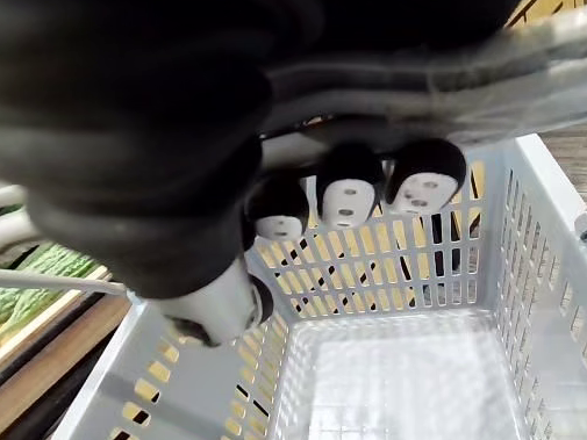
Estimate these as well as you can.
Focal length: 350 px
The surface at [502, 199] and the surface at [223, 381] are 25 centimeters apart.
The direct distance between the surface at [339, 59] and the surface at [235, 399] works out to 29 centimeters.
Going straight from the surface at [449, 434] to the surface at [87, 394] covers 27 centimeters.
In this image, the depth of the surface at [502, 199] is roughly 25 centimeters.
The depth of the surface at [87, 394] is 18 centimeters.
From the viewpoint of this photo, the surface at [449, 434] is 28 centimeters away.
